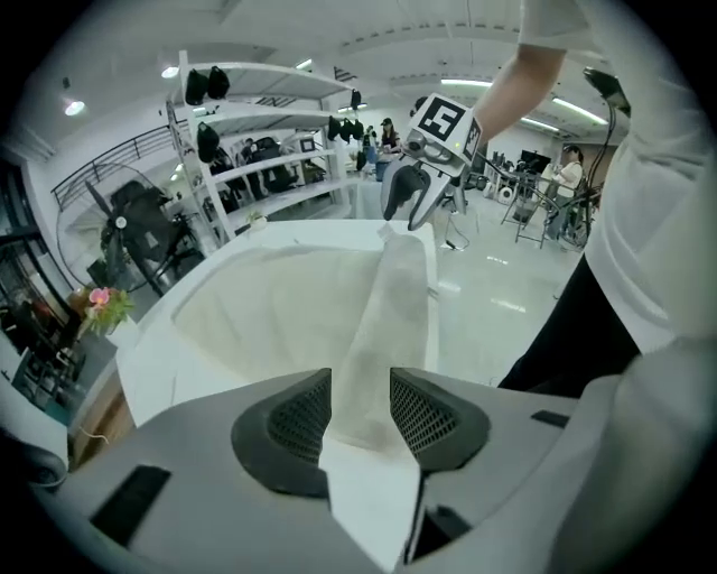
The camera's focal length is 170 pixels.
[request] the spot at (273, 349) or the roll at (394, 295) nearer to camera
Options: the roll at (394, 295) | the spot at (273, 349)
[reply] the spot at (273, 349)
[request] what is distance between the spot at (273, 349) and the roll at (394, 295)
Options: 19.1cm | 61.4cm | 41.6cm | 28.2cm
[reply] 19.1cm
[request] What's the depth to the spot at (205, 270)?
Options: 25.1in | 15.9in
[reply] 15.9in
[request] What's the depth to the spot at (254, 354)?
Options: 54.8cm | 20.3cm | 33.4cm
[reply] 20.3cm
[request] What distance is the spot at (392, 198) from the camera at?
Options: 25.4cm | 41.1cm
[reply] 25.4cm
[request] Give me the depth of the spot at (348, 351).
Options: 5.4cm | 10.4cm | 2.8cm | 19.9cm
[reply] 19.9cm
